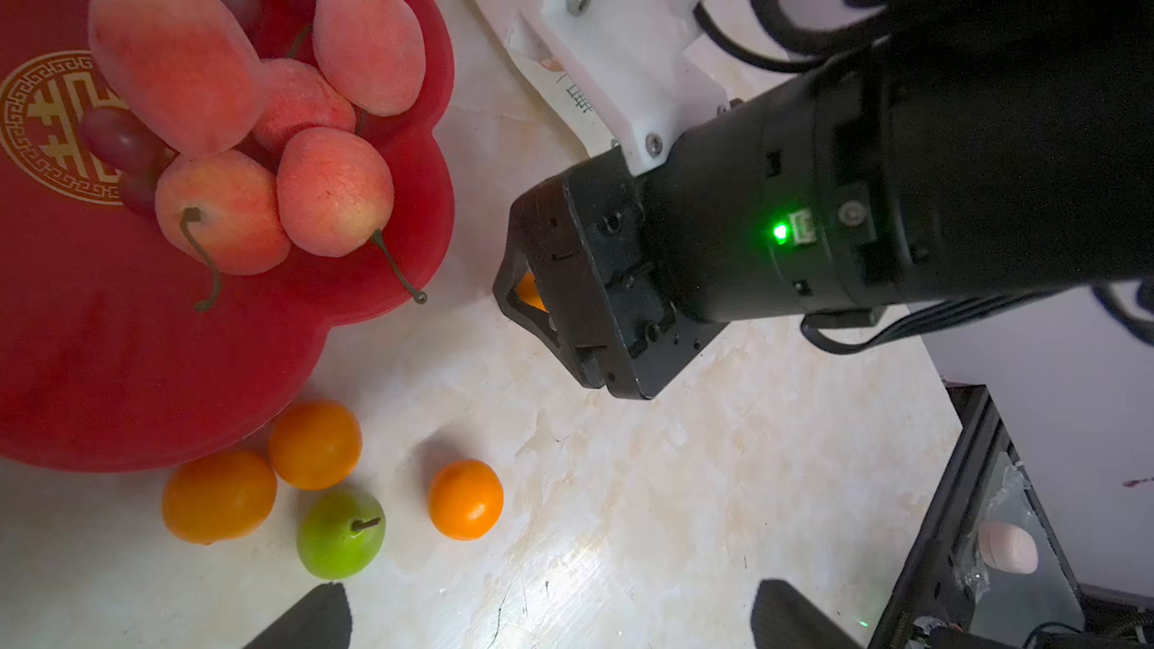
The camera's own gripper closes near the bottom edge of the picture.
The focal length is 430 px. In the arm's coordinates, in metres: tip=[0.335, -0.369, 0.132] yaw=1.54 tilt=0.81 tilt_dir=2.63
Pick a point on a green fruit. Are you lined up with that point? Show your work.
Green fruit: pixel (343, 531)
Going straight down, the gripper lands at: (429, 541)
Error right in the image ~ -0.038 m
Error up in the image ~ 0.010 m
Image right, in the arm's axes = (cos(yaw), sin(yaw)) = (cos(1.54), sin(1.54)) = (0.031, 1.000)
Image up, in the arm's axes = (-sin(yaw), cos(yaw)) = (-1.000, 0.031)
Move = error right * image right + error up * image up = -0.038 * (0.031, 1.000) + 0.010 * (-1.000, 0.031) = (-0.011, -0.038) m
New position = tip + move = (0.335, -0.369) + (-0.011, -0.038) = (0.324, -0.407) m
Length of the move = sqrt((-0.011)**2 + (-0.038)**2) = 0.040 m
Lined up (within 0.02 m)? 0.040 >= 0.02, so no
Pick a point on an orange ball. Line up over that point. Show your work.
Orange ball: pixel (466, 488)
Going straight down, the gripper lands at: (429, 541)
Error right in the image ~ 0.008 m
Error up in the image ~ 0.022 m
Image right, in the arm's axes = (cos(yaw), sin(yaw)) = (cos(1.54), sin(1.54)) = (0.031, 1.000)
Image up, in the arm's axes = (-sin(yaw), cos(yaw)) = (-1.000, 0.031)
Move = error right * image right + error up * image up = 0.008 * (0.031, 1.000) + 0.022 * (-1.000, 0.031) = (-0.022, 0.009) m
New position = tip + move = (0.335, -0.369) + (-0.022, 0.009) = (0.313, -0.360) m
Length of the move = sqrt((-0.022)**2 + 0.009**2) = 0.024 m
Lined up already (within 0.02 m)? 0.024 >= 0.02, so no
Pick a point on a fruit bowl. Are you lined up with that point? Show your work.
Fruit bowl: pixel (83, 376)
Going straight down, the gripper lands at: (429, 541)
Error right in the image ~ -0.116 m
Error up in the image ~ 0.055 m
Image right, in the arm's axes = (cos(yaw), sin(yaw)) = (cos(1.54), sin(1.54)) = (0.031, 1.000)
Image up, in the arm's axes = (-sin(yaw), cos(yaw)) = (-1.000, 0.031)
Move = error right * image right + error up * image up = -0.116 * (0.031, 1.000) + 0.055 * (-1.000, 0.031) = (-0.059, -0.114) m
New position = tip + move = (0.335, -0.369) + (-0.059, -0.114) = (0.276, -0.483) m
Length of the move = sqrt((-0.059)**2 + (-0.114)**2) = 0.128 m
Lined up (within 0.02 m)? 0.128 >= 0.02, so no
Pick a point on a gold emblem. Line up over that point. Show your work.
Gold emblem: pixel (57, 86)
Going straight down, the gripper lands at: (429, 541)
Error right in the image ~ -0.151 m
Error up in the image ~ 0.161 m
Image right, in the arm's axes = (cos(yaw), sin(yaw)) = (cos(1.54), sin(1.54)) = (0.031, 1.000)
Image up, in the arm's axes = (-sin(yaw), cos(yaw)) = (-1.000, 0.031)
Move = error right * image right + error up * image up = -0.151 * (0.031, 1.000) + 0.161 * (-1.000, 0.031) = (-0.166, -0.146) m
New position = tip + move = (0.335, -0.369) + (-0.166, -0.146) = (0.169, -0.515) m
Length of the move = sqrt((-0.166)**2 + (-0.146)**2) = 0.221 m
Lined up already (within 0.02 m)? 0.221 >= 0.02, so no
